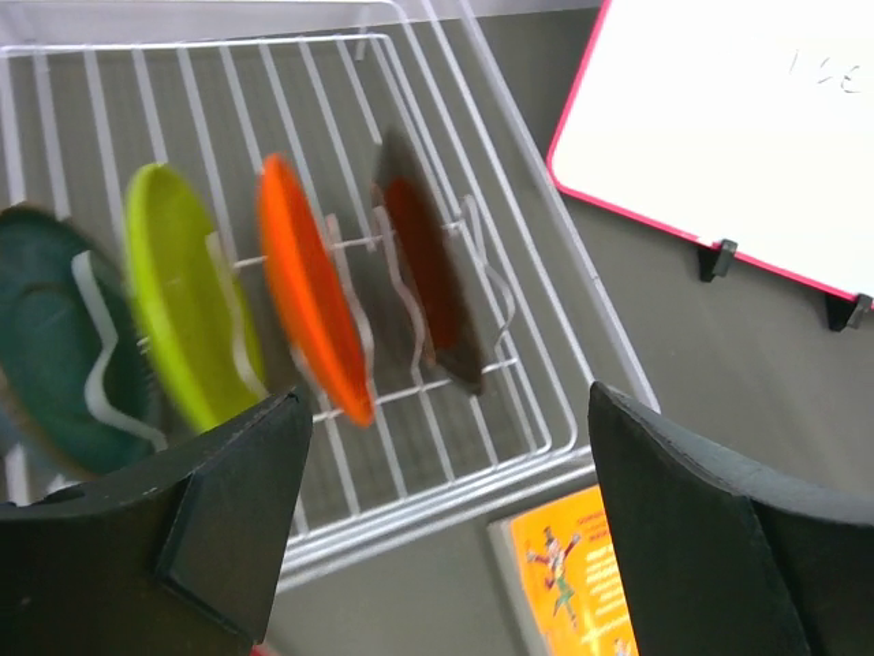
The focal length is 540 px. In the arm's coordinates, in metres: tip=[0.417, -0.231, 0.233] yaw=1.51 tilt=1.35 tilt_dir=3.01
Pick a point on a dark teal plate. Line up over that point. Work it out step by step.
Dark teal plate: at (52, 347)
Spot straight below the gripper: (359, 506)
Offset right in the picture ~ -0.153 m
Offset up in the picture ~ 0.050 m
Picture right, in the arm's axes = (cos(yaw), sin(yaw)) = (cos(1.51), sin(1.51)) = (0.061, 0.998)
Picture up, in the arm's axes = (-sin(yaw), cos(yaw)) = (-0.998, 0.061)
Move = offset right * picture right + offset up * picture up = -0.153 * (0.061, 0.998) + 0.050 * (-0.998, 0.061) = (-0.059, -0.150) m
New position = tip + move = (0.417, -0.231) + (-0.059, -0.150) = (0.358, -0.381) m
Distance to move = sqrt((-0.059)**2 + (-0.150)**2) = 0.161 m
Lined up to begin with (within 0.02 m)? 0.161 >= 0.02, so no
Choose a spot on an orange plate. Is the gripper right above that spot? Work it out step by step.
Orange plate: at (302, 274)
Spot straight below the gripper: (359, 506)
Offset right in the picture ~ -0.046 m
Offset up in the picture ~ 0.069 m
Picture right, in the arm's axes = (cos(yaw), sin(yaw)) = (cos(1.51), sin(1.51)) = (0.061, 0.998)
Picture up, in the arm's axes = (-sin(yaw), cos(yaw)) = (-0.998, 0.061)
Move = offset right * picture right + offset up * picture up = -0.046 * (0.061, 0.998) + 0.069 * (-0.998, 0.061) = (-0.072, -0.042) m
New position = tip + move = (0.417, -0.231) + (-0.072, -0.042) = (0.345, -0.273) m
Distance to move = sqrt((-0.072)**2 + (-0.042)**2) = 0.083 m
Lined up (within 0.02 m)? 0.083 >= 0.02, so no
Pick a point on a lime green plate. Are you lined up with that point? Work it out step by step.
Lime green plate: at (193, 315)
Spot straight below the gripper: (359, 506)
Offset right in the picture ~ -0.093 m
Offset up in the picture ~ 0.064 m
Picture right, in the arm's axes = (cos(yaw), sin(yaw)) = (cos(1.51), sin(1.51)) = (0.061, 0.998)
Picture up, in the arm's axes = (-sin(yaw), cos(yaw)) = (-0.998, 0.061)
Move = offset right * picture right + offset up * picture up = -0.093 * (0.061, 0.998) + 0.064 * (-0.998, 0.061) = (-0.070, -0.089) m
New position = tip + move = (0.417, -0.231) + (-0.070, -0.089) = (0.347, -0.320) m
Distance to move = sqrt((-0.070)**2 + (-0.089)**2) = 0.113 m
Lined up (within 0.02 m)? 0.113 >= 0.02, so no
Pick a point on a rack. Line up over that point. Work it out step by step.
Rack: at (92, 112)
Spot straight below the gripper: (359, 506)
Offset right in the picture ~ -0.210 m
Offset up in the picture ~ 0.253 m
Picture right, in the arm's axes = (cos(yaw), sin(yaw)) = (cos(1.51), sin(1.51)) = (0.061, 0.998)
Picture up, in the arm's axes = (-sin(yaw), cos(yaw)) = (-0.998, 0.061)
Move = offset right * picture right + offset up * picture up = -0.210 * (0.061, 0.998) + 0.253 * (-0.998, 0.061) = (-0.265, -0.194) m
New position = tip + move = (0.417, -0.231) + (-0.265, -0.194) = (0.152, -0.425) m
Distance to move = sqrt((-0.265)**2 + (-0.194)**2) = 0.328 m
Lined up to begin with (within 0.02 m)? 0.328 >= 0.02, so no
